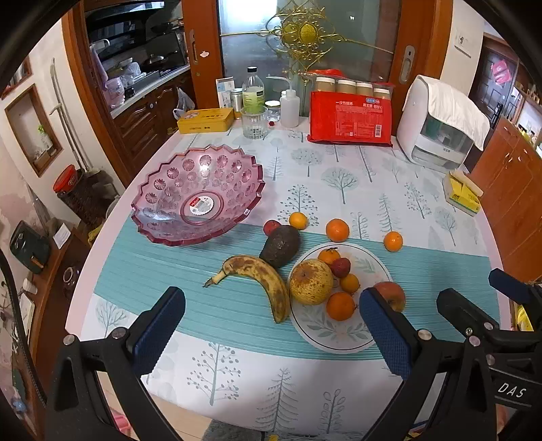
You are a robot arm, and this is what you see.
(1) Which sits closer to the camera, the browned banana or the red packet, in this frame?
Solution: browned banana
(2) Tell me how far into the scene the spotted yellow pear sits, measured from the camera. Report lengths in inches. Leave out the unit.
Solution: 11.3
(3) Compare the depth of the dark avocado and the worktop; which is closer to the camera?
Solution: dark avocado
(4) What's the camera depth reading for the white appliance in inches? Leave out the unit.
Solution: 17.4
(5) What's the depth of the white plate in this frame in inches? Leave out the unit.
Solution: 11.5
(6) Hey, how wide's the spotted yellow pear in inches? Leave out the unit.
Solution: 2.7
